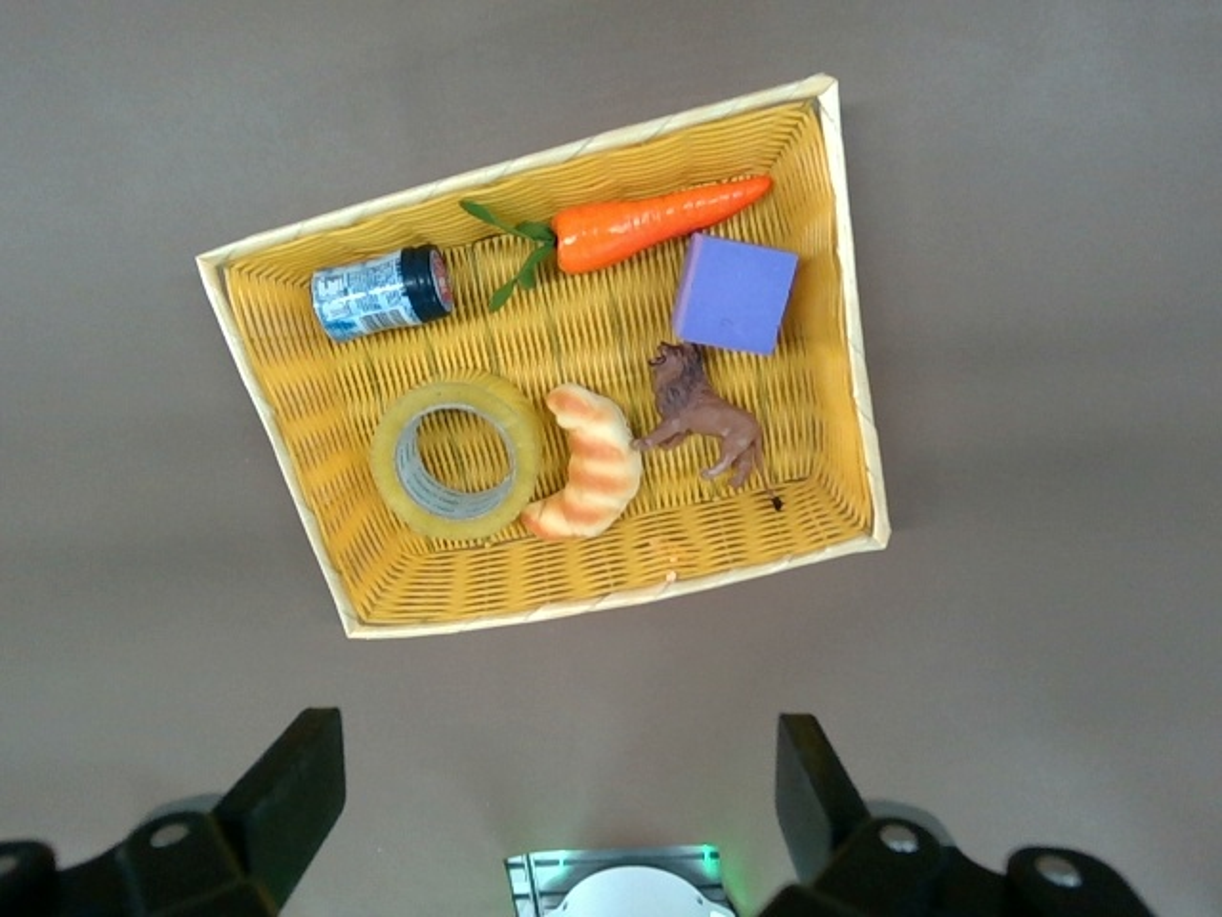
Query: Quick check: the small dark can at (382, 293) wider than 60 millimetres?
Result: no
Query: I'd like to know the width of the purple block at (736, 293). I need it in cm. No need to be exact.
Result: 6
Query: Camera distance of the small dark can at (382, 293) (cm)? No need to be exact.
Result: 46
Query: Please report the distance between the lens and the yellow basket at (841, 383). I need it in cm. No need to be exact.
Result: 46
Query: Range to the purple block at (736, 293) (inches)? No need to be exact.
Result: 17
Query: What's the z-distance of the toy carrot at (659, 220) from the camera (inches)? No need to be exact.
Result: 18
